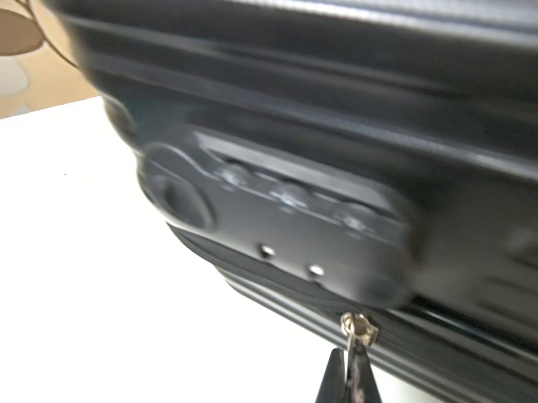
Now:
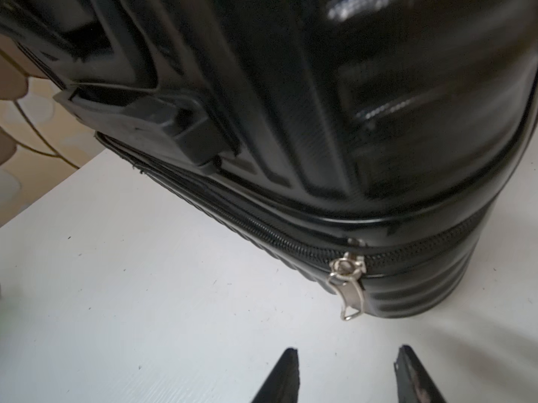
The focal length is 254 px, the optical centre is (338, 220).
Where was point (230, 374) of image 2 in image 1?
out of view
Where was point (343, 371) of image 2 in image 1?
out of view
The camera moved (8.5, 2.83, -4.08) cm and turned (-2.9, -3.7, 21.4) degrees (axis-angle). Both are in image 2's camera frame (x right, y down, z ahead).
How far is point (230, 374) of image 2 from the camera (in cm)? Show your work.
Match in image 1: out of view, so can't triangulate
Depth: about 19.3 cm
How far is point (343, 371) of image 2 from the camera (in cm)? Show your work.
Match in image 1: out of view, so can't triangulate
Depth: about 17.5 cm
